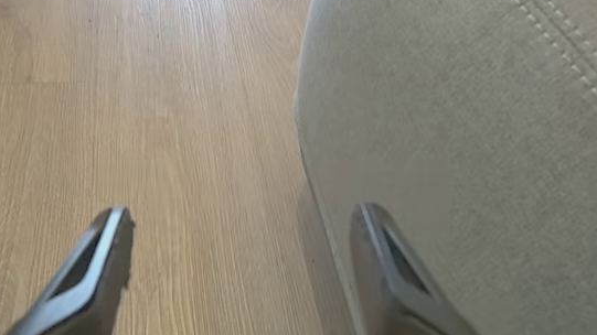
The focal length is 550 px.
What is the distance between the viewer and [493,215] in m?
0.232

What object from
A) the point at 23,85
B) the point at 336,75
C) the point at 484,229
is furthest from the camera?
the point at 23,85

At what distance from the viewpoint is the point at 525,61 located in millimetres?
223

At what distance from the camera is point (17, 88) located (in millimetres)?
605

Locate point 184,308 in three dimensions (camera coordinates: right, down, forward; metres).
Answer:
(-0.098, 0.121, 0.473)

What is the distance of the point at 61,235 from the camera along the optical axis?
49.6 centimetres

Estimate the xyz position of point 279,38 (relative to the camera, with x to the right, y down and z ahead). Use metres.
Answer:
(-0.026, -0.173, 0.731)

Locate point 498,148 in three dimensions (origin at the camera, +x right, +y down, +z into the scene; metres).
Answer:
(0.079, -0.008, 0.230)

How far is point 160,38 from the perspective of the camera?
697mm

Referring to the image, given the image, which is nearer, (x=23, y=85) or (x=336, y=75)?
(x=336, y=75)

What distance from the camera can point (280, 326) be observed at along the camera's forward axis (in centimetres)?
47.7

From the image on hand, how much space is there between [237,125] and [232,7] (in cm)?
23.2

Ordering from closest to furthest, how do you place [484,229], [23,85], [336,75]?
[484,229] < [336,75] < [23,85]

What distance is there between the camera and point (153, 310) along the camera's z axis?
0.467 m

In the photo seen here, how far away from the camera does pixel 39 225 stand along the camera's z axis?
499mm

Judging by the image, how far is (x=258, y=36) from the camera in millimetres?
728

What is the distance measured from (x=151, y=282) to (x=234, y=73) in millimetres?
295

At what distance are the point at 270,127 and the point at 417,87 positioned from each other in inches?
14.07

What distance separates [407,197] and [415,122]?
0.126ft

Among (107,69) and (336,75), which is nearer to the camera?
(336,75)

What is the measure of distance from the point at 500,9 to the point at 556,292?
0.115 metres

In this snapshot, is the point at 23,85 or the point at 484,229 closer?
the point at 484,229

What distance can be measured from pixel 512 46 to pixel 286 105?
1.431 feet
